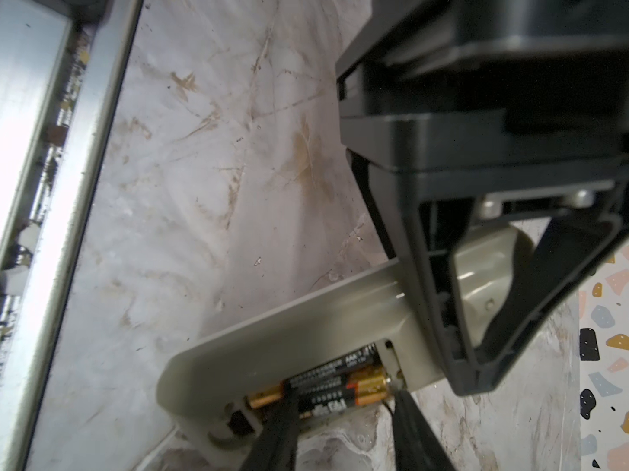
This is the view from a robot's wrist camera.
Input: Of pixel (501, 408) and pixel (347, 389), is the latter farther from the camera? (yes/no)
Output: no
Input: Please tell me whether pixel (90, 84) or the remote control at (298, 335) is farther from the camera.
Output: pixel (90, 84)
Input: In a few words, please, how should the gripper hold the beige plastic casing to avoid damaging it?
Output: Gently, by its sides, without over-squeezing
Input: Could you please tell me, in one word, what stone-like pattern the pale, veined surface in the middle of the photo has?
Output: Marble
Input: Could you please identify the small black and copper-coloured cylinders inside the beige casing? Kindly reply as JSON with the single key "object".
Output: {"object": "batteries"}
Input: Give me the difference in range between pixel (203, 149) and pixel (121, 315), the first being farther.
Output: 2.4cm
